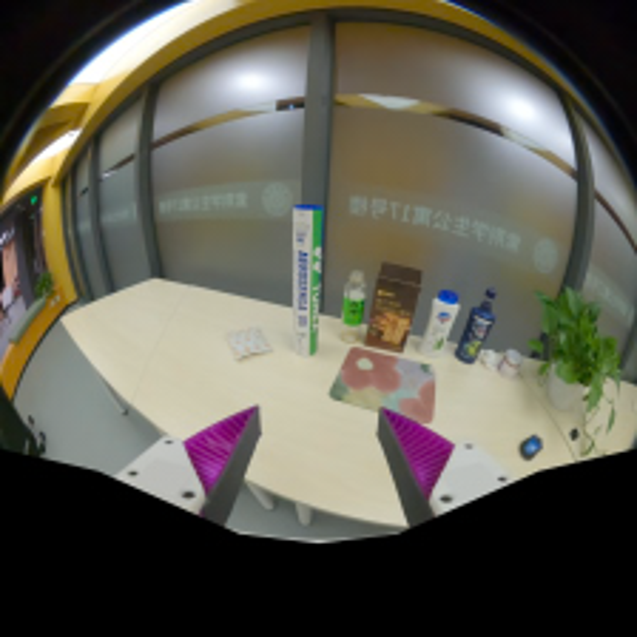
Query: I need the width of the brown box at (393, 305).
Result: 106 mm.
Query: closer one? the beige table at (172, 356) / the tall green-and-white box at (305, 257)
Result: The tall green-and-white box.
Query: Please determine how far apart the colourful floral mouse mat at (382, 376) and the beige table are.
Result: 597 mm.
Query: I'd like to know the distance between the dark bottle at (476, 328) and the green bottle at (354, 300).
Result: 361 mm.
